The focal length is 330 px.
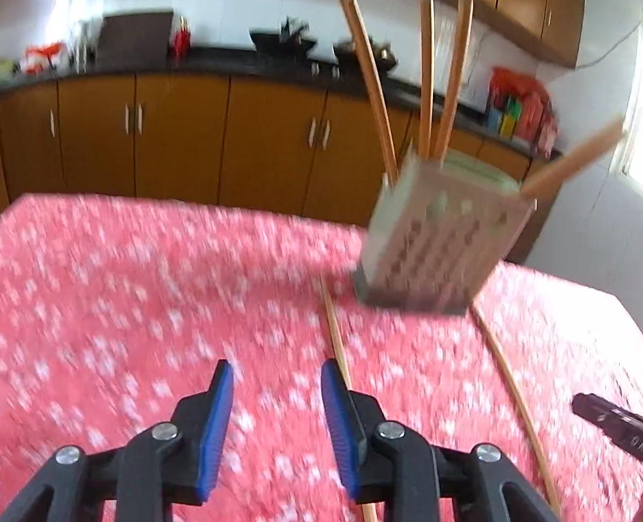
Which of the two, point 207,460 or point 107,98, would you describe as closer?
point 207,460

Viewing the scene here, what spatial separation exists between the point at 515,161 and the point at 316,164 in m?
1.085

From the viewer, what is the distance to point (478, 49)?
1639 millimetres

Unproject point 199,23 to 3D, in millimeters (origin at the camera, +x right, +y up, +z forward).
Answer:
(-593, 1299, 1341)

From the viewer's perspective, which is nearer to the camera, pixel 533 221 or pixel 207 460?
pixel 207 460

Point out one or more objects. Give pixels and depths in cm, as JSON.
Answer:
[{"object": "red floral tablecloth", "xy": [65, 315], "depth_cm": 19.8}, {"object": "pale perforated utensil holder", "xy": [440, 251], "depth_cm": 27.4}]

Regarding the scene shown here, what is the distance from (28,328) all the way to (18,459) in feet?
0.362

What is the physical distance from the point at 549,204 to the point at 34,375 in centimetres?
229.8

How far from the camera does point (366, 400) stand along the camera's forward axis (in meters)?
0.091

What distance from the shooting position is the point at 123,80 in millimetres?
989

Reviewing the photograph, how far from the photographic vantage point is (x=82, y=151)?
1105 mm

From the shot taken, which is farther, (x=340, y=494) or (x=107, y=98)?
(x=107, y=98)

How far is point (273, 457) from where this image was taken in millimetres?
165

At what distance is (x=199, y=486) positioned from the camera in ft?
0.182

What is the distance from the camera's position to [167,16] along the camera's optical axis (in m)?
1.246

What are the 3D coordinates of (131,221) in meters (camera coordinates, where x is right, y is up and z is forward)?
(-0.209, 0.048, 0.321)

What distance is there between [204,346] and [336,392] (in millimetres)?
152

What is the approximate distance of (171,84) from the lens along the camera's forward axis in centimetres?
106.1
